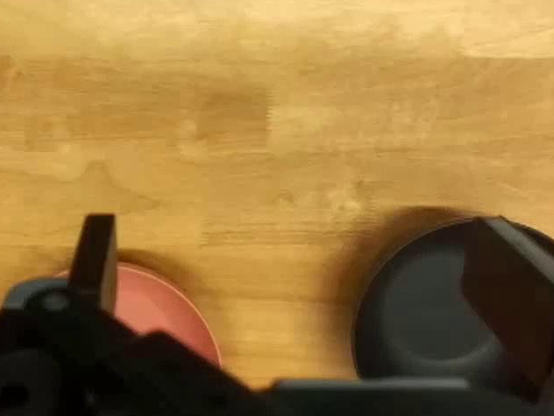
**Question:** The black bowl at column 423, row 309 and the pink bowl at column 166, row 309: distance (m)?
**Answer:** 0.206m

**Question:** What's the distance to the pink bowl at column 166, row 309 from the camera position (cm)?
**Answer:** 53.3cm

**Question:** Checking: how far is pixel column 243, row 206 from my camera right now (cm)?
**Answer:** 52.4cm

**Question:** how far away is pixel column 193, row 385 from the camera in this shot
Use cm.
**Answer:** 8.8cm

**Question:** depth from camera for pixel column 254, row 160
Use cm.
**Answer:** 51.8cm

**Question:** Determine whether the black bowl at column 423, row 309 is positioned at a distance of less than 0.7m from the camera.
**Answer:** yep

